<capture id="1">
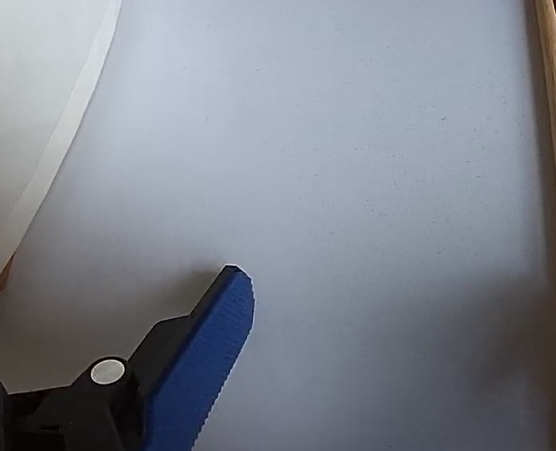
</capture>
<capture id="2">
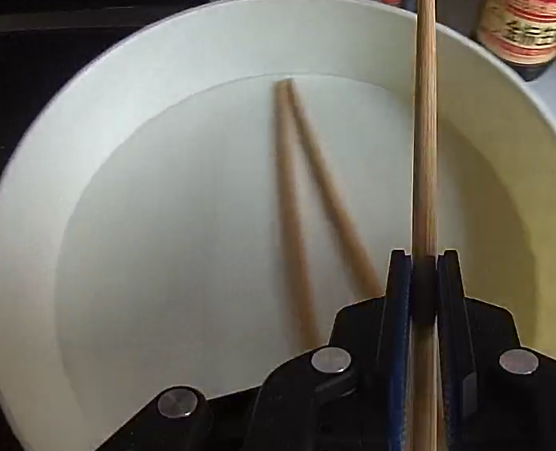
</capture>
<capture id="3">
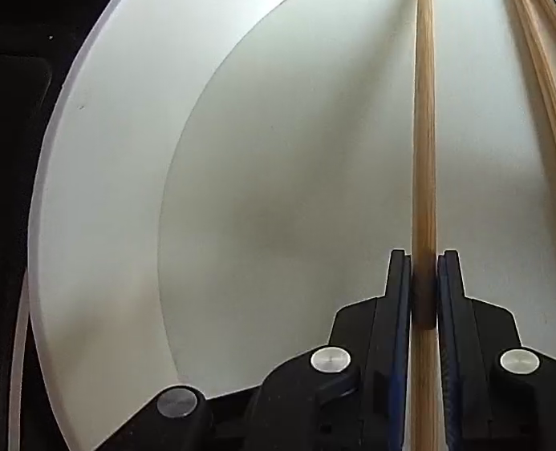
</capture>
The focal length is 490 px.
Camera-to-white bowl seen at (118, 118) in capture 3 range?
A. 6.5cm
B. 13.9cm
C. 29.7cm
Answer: B
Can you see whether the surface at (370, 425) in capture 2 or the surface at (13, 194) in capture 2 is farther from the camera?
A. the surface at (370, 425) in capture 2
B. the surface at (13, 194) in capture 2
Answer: B
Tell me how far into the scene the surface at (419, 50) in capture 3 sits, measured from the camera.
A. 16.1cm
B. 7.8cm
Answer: A
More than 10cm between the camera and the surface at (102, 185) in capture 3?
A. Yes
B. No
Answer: A
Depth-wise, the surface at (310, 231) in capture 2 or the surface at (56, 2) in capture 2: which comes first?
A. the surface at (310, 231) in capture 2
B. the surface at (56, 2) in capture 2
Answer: A
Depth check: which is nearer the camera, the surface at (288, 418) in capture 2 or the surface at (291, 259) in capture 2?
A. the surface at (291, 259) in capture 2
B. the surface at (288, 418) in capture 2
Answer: B
